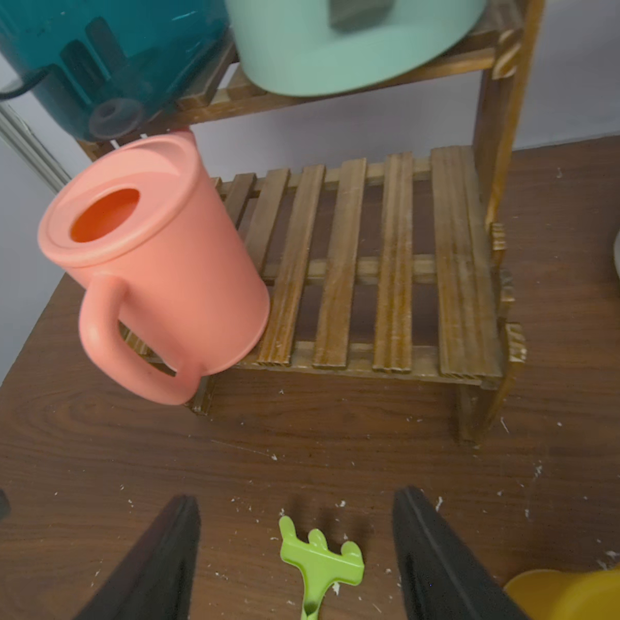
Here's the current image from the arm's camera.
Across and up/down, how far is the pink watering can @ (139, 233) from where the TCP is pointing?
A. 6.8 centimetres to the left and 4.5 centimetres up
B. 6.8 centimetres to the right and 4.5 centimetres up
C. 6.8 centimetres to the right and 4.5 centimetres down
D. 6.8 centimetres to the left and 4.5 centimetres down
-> A. 6.8 centimetres to the left and 4.5 centimetres up
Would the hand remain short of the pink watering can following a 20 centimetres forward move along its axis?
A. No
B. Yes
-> A. No
